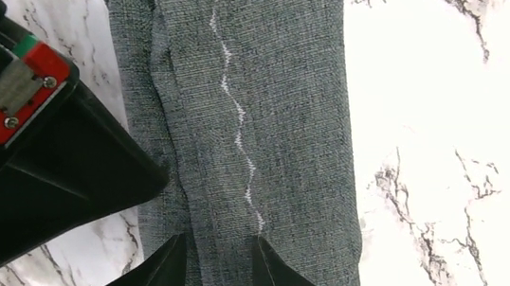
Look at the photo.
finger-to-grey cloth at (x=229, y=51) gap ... 75 mm.
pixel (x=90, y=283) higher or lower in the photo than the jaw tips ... Lower.
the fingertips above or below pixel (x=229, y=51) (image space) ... Below.
